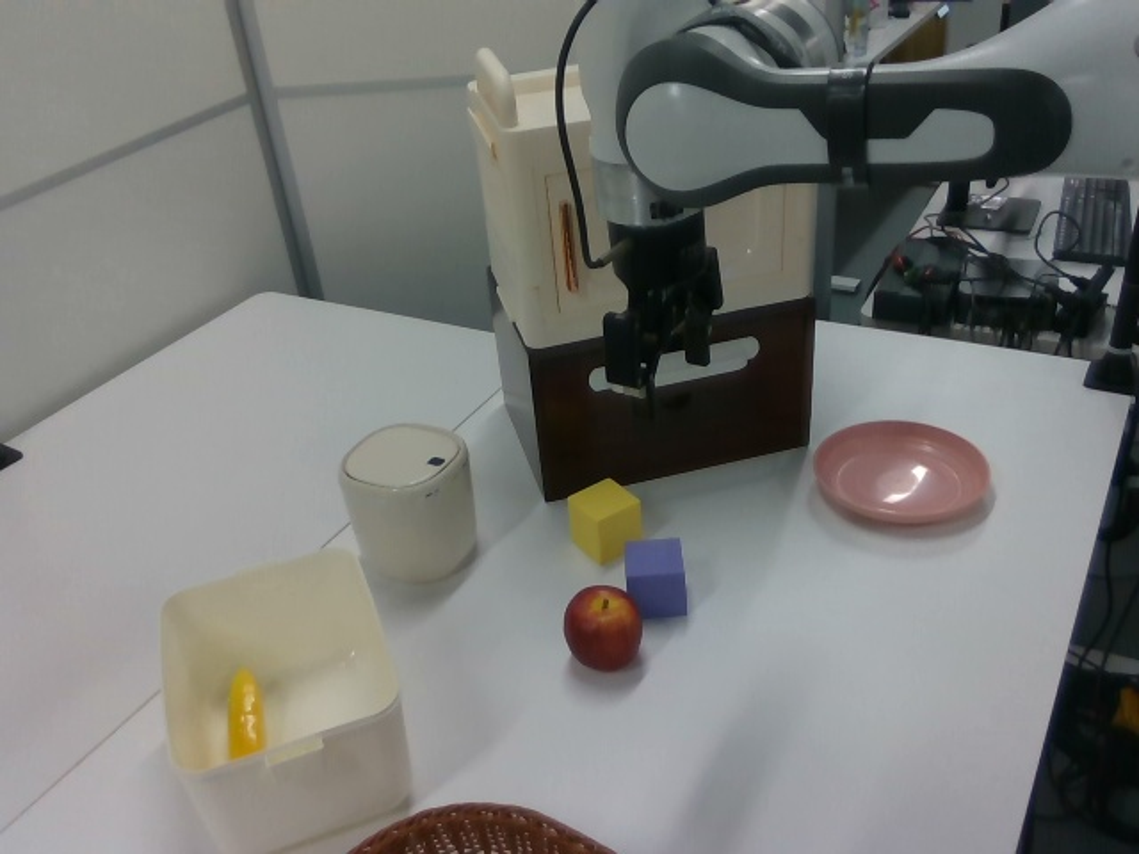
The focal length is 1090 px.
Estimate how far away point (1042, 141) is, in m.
0.579
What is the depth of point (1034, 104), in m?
0.570
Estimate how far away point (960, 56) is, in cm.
59.2
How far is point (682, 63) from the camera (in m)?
0.636
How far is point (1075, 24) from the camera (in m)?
0.577
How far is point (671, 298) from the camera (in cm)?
87.0
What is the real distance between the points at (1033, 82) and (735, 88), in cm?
15.8
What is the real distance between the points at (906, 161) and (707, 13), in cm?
19.0
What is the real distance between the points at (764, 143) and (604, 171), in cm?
18.7
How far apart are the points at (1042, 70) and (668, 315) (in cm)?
35.0
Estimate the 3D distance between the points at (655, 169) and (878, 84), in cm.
13.9
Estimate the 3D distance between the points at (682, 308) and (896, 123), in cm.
31.3
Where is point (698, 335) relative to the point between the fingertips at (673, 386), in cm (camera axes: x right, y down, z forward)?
2.3, -4.5, 1.1
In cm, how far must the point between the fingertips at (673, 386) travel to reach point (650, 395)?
5.5
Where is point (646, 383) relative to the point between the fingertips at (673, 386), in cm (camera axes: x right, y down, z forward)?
-2.7, -0.1, -5.4
